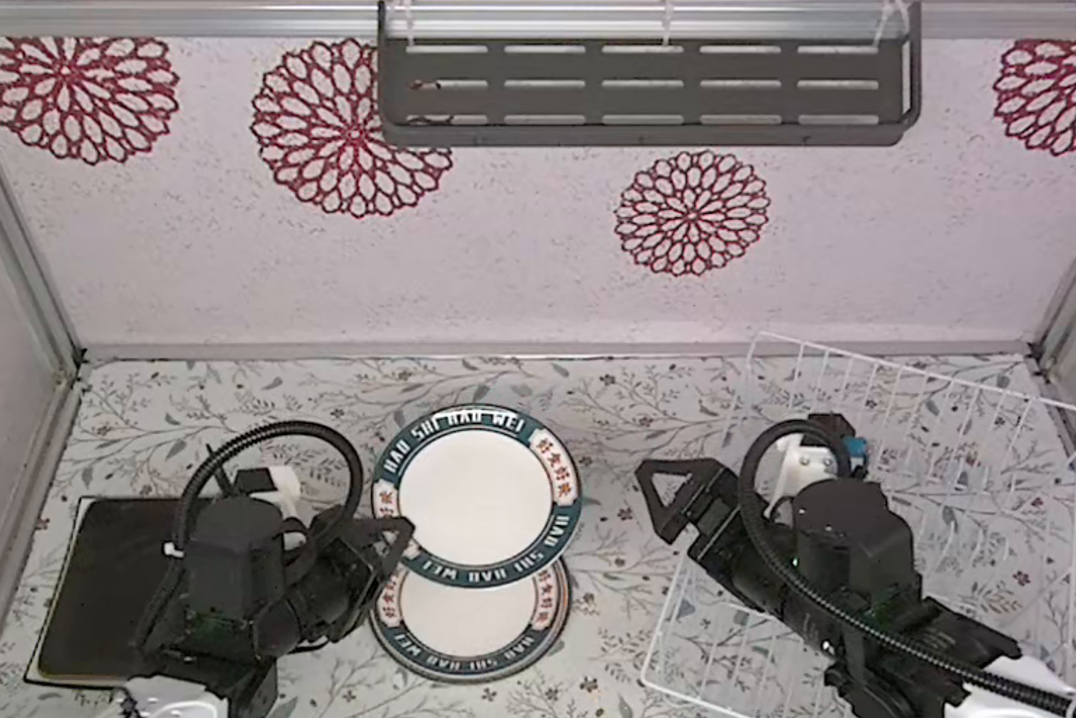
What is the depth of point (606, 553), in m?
1.064
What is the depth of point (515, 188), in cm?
111.7
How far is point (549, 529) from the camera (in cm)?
88.1
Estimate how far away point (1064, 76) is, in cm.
102.1
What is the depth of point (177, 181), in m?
1.091
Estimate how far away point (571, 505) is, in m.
0.887
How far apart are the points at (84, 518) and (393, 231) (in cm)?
44.4
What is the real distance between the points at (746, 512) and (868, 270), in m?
0.597
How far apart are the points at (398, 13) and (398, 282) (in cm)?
34.5
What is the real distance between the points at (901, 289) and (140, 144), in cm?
86.5
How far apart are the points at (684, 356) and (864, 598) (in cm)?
67.8
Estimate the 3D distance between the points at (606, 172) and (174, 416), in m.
0.550
